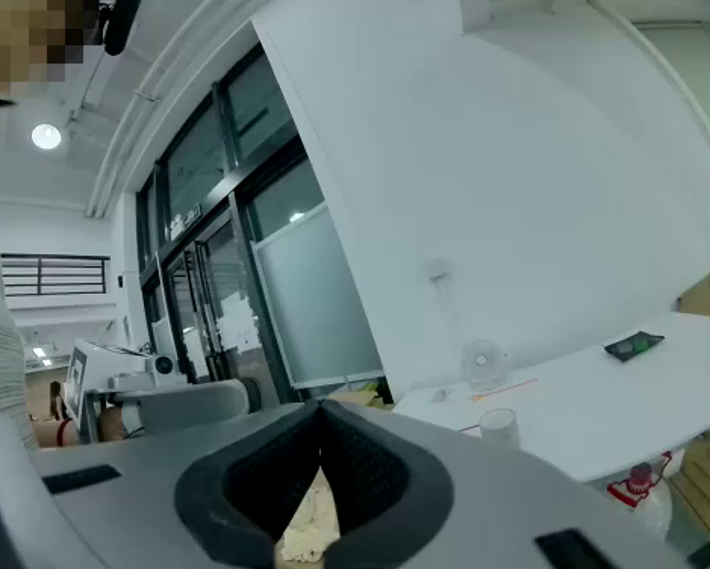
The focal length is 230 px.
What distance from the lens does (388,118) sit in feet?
3.489

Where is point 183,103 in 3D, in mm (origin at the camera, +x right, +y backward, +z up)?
(-2306, -2166, 2609)

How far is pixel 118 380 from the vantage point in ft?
0.346

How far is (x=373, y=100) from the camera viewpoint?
3.578 feet

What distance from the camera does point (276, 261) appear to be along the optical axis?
1.758m

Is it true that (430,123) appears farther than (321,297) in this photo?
No

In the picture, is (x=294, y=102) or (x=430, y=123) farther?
(x=294, y=102)

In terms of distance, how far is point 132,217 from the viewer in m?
2.854

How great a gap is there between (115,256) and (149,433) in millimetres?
4913

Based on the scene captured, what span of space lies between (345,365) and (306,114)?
5.557ft

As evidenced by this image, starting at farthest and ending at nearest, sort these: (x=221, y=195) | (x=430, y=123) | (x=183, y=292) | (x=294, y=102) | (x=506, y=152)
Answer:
(x=183, y=292), (x=221, y=195), (x=294, y=102), (x=430, y=123), (x=506, y=152)

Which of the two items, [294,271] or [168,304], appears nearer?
[294,271]

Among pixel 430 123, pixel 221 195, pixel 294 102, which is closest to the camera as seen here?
pixel 430 123

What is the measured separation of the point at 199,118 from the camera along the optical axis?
2.418m

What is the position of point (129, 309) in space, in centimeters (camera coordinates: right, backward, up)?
(-340.7, -247.6, -38.2)

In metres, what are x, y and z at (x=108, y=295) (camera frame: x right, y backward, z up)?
(-4.327, -2.665, -0.193)

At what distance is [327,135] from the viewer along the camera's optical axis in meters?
1.196

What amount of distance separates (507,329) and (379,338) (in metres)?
0.571

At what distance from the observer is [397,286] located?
1071 mm

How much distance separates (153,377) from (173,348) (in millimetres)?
3059

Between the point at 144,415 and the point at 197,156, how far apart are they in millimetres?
3467

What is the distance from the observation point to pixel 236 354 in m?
1.898

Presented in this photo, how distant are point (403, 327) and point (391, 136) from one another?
953mm
